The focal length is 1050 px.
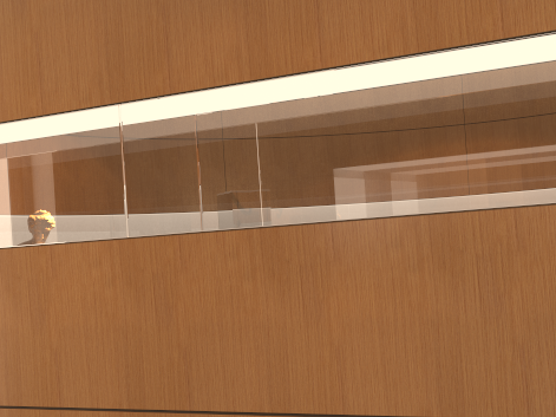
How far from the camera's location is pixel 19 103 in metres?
3.39

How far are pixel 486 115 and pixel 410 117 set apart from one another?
0.68 feet

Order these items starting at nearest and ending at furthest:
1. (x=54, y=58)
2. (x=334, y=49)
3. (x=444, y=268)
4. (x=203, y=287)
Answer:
(x=444, y=268) < (x=334, y=49) < (x=203, y=287) < (x=54, y=58)

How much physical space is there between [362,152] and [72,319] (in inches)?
44.4

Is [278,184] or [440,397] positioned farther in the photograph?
[278,184]

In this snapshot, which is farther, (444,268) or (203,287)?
(203,287)

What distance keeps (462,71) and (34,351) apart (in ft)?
5.43

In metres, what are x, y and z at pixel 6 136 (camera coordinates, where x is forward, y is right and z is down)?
(3.43, -0.87, -0.23)

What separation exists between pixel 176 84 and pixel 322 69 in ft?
1.59

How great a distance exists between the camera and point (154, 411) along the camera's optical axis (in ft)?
10.2

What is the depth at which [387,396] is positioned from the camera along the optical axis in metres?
2.68

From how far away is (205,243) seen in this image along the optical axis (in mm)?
2991

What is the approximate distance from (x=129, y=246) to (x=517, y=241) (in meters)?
1.21

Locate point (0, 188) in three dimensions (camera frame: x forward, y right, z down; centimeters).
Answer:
(344, -90, -6)

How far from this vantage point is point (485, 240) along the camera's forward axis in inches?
99.8

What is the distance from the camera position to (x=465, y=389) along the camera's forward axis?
8.40 feet

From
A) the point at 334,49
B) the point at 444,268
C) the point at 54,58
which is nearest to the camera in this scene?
the point at 444,268

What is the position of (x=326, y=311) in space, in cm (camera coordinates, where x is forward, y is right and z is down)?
(278, 13, 27)

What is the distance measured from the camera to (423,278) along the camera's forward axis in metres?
2.62

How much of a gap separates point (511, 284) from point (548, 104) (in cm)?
44

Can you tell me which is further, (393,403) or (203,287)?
(203,287)

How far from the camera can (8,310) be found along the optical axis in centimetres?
342

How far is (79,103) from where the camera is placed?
3.25 m
